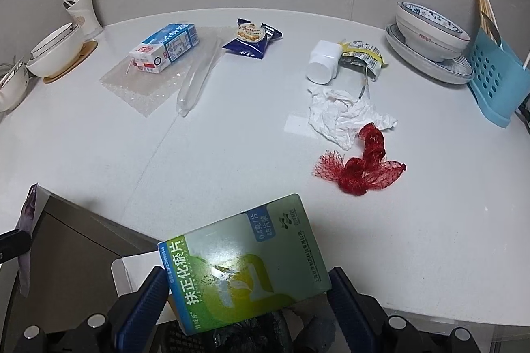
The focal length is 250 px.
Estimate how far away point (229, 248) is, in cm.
11.3
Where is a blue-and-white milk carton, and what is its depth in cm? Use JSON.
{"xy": [165, 49], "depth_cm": 32.5}
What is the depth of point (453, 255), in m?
0.191
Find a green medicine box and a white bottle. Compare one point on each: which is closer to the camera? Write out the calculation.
Green medicine box: pixel (244, 259), depth ~ 11.2 cm
White bottle: pixel (323, 61), depth ~ 27.5 cm
Comparison: 11.2 < 27.5
Closer: green medicine box
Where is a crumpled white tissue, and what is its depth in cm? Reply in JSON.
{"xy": [345, 118], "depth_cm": 25.6}
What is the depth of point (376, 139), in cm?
22.2
